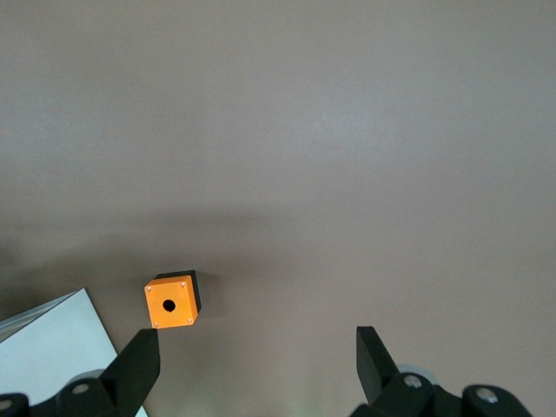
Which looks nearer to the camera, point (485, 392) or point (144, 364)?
point (485, 392)

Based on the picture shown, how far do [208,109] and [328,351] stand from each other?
1.631 ft

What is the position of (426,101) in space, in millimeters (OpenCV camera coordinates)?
(252, -186, 572)

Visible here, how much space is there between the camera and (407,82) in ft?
1.863

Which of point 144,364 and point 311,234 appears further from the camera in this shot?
point 311,234

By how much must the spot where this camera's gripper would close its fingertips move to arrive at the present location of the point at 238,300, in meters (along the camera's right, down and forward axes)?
(-0.067, 0.108, 0.462)

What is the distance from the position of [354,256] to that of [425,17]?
0.422 meters

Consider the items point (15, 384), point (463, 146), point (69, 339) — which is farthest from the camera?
point (463, 146)

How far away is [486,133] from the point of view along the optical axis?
1.903 feet

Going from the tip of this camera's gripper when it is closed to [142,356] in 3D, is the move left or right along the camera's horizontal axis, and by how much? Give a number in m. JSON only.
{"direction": "left", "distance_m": 0.044}

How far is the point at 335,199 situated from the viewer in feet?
1.961

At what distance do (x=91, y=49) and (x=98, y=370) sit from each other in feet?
1.783

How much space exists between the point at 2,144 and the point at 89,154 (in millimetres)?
152

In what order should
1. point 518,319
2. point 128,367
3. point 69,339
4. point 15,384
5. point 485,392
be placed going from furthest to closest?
point 518,319
point 69,339
point 15,384
point 128,367
point 485,392

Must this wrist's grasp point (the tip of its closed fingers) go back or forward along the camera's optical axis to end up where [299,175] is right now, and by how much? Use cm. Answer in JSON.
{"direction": "forward", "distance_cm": 42.8}

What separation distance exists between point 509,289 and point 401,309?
0.204 m

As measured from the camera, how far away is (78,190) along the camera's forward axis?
0.595 meters

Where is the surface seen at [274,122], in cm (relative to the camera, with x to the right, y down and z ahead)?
(-0.9, -15.0, 57.9)

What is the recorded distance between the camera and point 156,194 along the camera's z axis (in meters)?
0.597

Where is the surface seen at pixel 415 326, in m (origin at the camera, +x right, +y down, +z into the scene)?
(0.257, 0.220, 0.633)

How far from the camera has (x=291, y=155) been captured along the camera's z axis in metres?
0.587

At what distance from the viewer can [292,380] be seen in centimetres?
65.0

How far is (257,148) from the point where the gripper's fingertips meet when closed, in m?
0.454

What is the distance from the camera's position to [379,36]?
1.826 ft

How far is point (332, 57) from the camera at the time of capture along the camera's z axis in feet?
1.844

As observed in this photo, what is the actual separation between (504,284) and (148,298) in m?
0.640

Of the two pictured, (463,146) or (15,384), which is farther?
(463,146)
